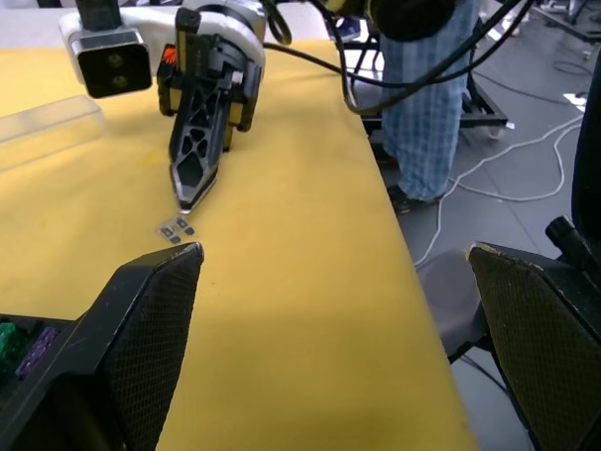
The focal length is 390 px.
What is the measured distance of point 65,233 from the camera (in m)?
0.236

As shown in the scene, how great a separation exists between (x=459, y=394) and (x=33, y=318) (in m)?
0.183

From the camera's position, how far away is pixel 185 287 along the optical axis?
0.090 metres

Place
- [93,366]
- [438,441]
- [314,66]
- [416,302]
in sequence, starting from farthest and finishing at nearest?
[314,66] > [416,302] > [438,441] > [93,366]

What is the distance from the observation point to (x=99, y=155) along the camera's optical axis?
29.9cm

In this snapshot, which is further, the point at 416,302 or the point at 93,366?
the point at 416,302

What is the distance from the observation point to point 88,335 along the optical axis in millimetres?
60

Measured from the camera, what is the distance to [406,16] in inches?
10.00

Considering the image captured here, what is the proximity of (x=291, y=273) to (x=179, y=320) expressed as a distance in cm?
12.8

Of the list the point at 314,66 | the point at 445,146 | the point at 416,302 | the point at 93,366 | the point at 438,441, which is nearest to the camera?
the point at 93,366

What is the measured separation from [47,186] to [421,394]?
0.270 m

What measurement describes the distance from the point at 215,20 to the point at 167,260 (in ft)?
0.699

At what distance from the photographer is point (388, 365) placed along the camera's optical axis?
0.563 ft

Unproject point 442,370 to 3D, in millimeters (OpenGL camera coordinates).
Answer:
(62, -63, -170)

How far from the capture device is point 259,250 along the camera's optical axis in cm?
22.4

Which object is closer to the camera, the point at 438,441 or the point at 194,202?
the point at 438,441

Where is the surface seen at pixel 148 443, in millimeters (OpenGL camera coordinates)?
(-27, -39, -69)

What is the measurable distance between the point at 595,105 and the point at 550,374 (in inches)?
6.47

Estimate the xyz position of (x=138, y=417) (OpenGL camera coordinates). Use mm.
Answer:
(-27, -32, -65)

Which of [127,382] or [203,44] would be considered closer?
[127,382]

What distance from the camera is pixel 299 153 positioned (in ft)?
0.983

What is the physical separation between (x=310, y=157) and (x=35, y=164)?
20.7cm

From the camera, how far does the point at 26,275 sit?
0.694 feet
